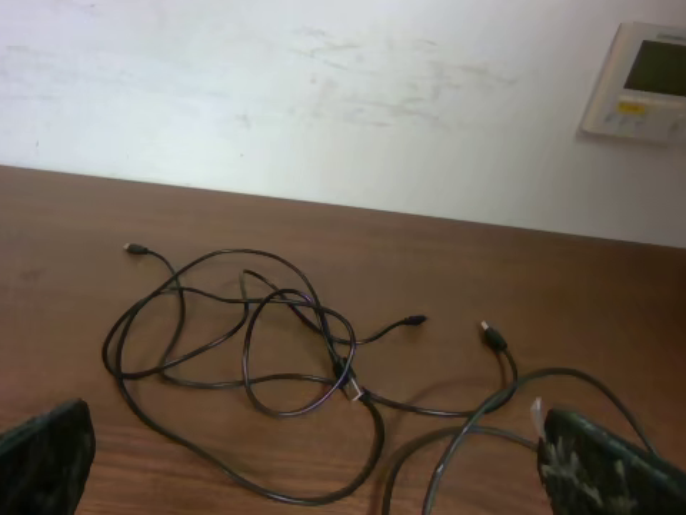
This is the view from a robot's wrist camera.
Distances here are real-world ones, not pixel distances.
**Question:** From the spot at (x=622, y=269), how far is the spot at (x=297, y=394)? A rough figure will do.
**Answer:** 459 mm

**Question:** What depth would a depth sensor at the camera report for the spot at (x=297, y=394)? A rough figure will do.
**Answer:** 326 mm

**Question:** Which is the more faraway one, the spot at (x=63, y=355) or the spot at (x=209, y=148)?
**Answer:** the spot at (x=209, y=148)

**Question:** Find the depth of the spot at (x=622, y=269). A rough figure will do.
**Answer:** 581 mm

